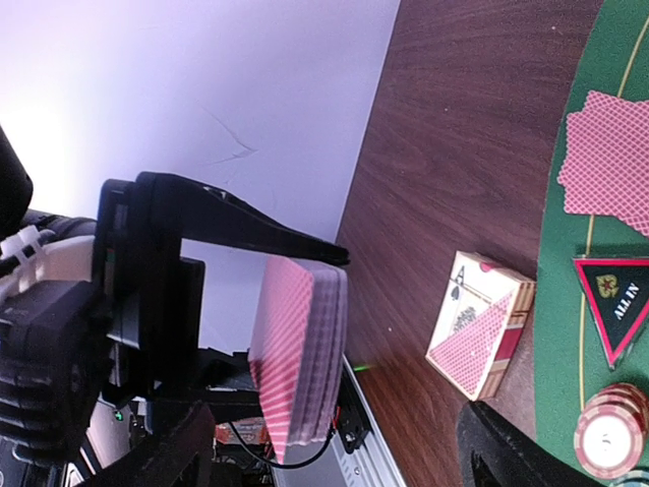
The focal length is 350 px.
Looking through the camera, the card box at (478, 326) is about 8 in away.
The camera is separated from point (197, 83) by 17 in.
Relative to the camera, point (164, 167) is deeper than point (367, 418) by 4 in.
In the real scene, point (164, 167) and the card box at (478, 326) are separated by 18 in, point to point.
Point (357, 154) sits 21 in from the camera.
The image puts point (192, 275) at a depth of 7 in.
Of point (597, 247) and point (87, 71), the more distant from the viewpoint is point (87, 71).
